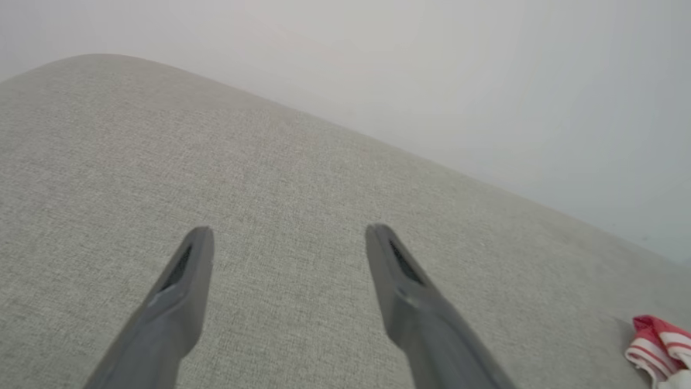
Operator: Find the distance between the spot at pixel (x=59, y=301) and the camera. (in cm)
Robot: The spot at pixel (x=59, y=301) sits about 16.7 cm away.
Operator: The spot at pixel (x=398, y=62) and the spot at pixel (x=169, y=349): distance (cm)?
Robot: I'd say 54.9 cm.
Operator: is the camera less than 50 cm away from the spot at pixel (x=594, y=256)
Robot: Yes
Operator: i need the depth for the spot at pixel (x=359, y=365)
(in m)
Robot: Roughly 0.205 m.
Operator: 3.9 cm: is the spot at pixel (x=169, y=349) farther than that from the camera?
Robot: Yes
